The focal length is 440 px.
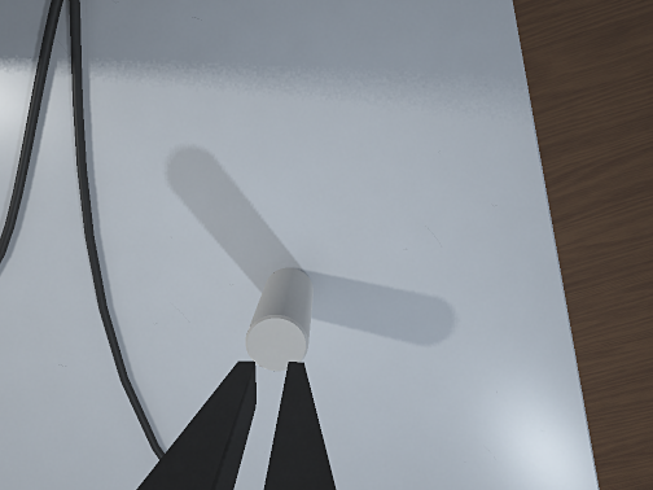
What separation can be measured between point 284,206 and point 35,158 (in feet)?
0.519

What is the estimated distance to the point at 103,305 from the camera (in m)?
0.297

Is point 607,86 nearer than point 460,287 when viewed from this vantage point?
No

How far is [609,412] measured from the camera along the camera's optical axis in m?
1.288

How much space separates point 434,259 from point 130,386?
23.5cm

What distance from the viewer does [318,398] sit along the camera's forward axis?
32.3cm

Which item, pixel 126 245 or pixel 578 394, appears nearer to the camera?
pixel 126 245

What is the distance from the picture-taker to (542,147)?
106.9cm

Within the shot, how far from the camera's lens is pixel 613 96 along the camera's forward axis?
103.3 cm

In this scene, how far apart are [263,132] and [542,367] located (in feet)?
0.830

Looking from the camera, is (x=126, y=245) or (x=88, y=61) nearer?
(x=88, y=61)

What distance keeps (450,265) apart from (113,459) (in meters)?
0.296

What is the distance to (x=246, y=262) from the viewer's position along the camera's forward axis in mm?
293

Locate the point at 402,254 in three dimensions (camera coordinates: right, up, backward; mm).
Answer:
(50, -6, -290)

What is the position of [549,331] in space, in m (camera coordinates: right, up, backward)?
(0.156, -0.060, -0.305)

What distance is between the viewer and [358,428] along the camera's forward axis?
33.0cm

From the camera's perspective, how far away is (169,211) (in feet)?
0.929
